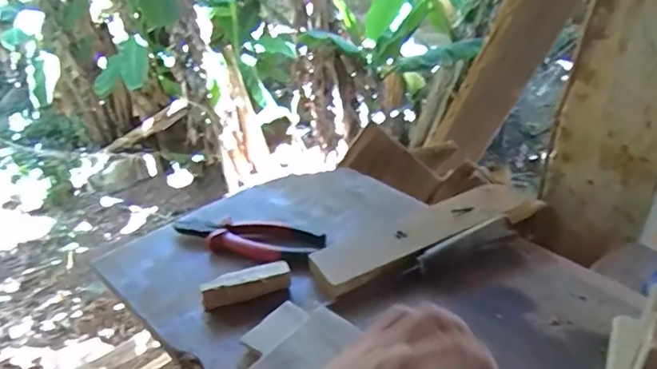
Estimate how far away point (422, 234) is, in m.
0.601
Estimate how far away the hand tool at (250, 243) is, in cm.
62.0
